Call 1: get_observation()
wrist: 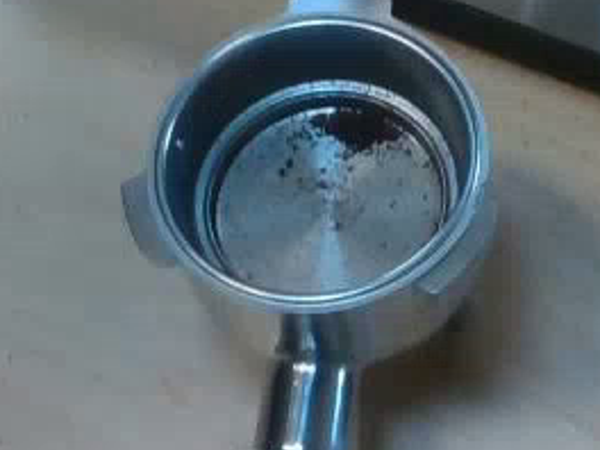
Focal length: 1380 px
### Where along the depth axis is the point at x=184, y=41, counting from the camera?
34.2 centimeters

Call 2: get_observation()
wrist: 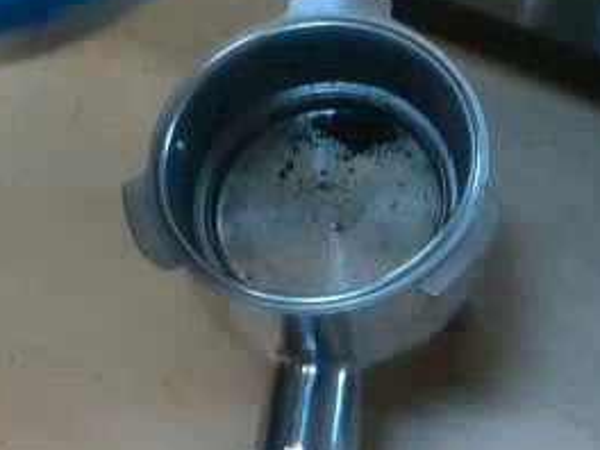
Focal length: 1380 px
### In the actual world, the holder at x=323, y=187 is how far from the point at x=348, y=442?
4.7 centimeters

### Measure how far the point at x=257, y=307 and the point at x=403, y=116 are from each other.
5.0 centimeters

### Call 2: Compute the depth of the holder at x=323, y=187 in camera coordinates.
25.7 centimeters

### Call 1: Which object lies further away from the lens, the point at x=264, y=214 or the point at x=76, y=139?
the point at x=76, y=139

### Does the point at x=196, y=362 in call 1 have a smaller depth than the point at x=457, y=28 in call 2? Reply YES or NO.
YES

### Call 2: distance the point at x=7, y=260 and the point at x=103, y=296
2.5 centimeters

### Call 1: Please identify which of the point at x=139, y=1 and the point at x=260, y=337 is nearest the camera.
the point at x=260, y=337

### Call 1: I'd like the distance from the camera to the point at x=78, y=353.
29.6 centimeters

